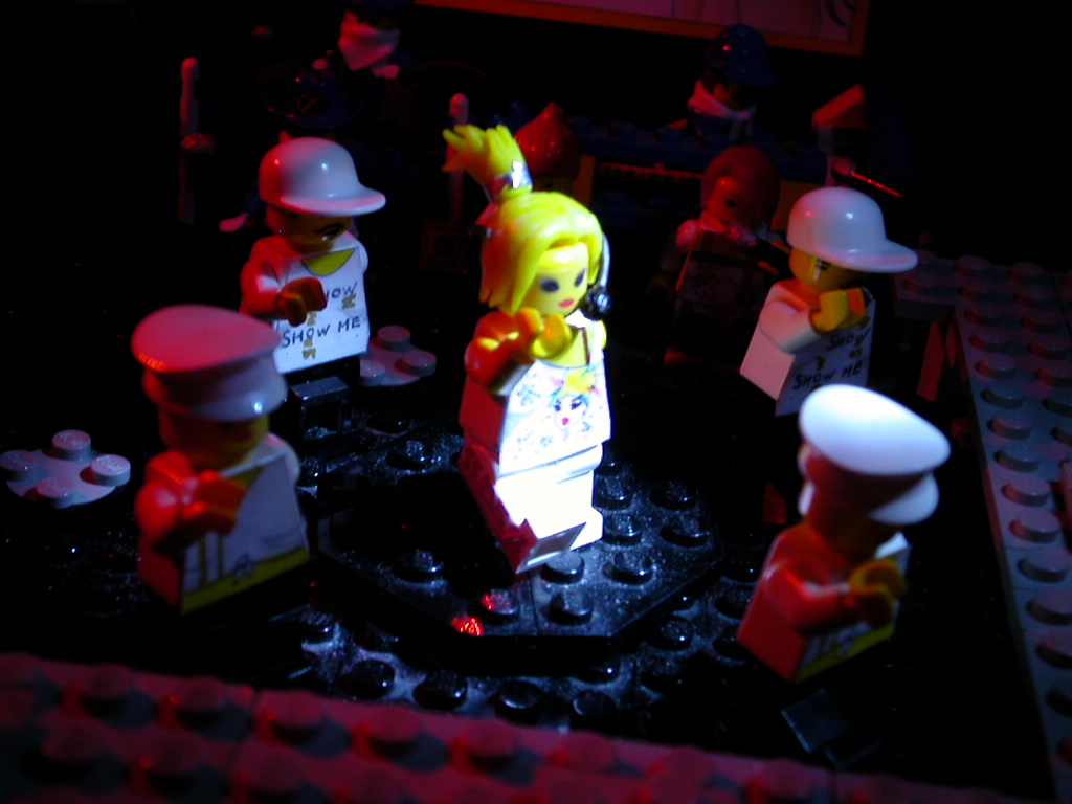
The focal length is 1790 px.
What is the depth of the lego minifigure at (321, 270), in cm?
22.9
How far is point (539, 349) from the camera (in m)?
0.192
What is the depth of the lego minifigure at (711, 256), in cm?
26.5
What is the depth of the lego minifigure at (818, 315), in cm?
23.0
